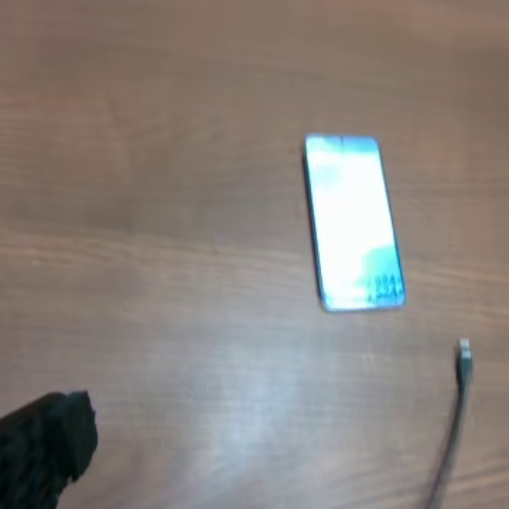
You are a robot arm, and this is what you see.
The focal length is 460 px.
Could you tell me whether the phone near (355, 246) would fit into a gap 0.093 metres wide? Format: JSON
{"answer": true}

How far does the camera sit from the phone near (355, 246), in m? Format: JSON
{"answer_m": 0.400}

